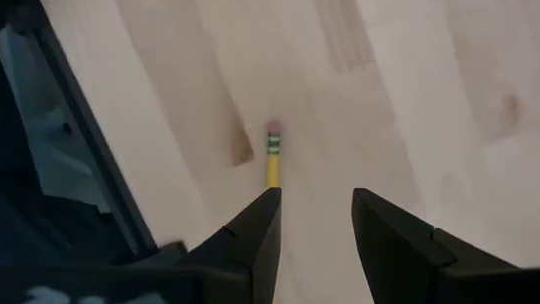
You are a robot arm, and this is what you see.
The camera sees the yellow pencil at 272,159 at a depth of 21.3 cm.
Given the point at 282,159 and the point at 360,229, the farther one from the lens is the point at 282,159.
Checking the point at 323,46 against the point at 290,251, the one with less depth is the point at 323,46.
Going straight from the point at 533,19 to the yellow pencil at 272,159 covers 18.2 cm.
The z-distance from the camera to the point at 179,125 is 21.5 cm.
